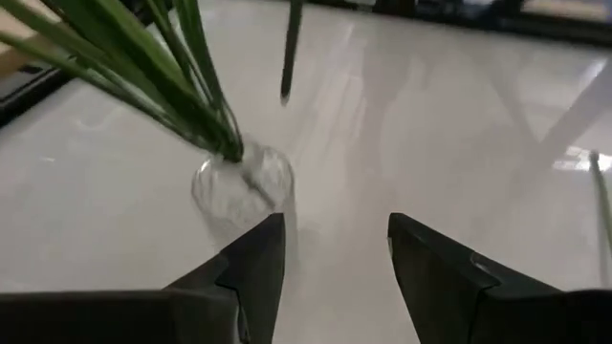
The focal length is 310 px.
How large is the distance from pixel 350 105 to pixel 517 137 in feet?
0.652

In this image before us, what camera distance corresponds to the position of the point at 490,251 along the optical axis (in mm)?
266

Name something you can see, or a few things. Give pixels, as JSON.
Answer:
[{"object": "clear vase", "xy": [239, 186]}]

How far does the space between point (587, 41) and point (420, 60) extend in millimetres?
284

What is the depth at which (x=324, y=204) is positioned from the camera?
30.1cm

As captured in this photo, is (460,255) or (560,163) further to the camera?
(560,163)

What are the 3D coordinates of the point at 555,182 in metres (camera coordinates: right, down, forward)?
(0.251, 0.007, 0.312)

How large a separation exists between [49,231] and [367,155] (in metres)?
0.318

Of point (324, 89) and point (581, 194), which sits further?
point (324, 89)

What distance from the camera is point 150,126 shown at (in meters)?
0.378

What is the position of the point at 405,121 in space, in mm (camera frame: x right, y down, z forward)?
(118, -65, 375)

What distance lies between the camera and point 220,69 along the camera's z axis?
0.453 m

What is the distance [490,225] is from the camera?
0.283 metres

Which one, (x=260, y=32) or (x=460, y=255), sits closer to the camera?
(x=460, y=255)

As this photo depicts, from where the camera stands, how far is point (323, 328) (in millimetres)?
229

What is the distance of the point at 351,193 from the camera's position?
30.8 cm

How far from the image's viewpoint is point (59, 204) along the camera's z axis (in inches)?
11.87

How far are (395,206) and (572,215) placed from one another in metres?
0.165
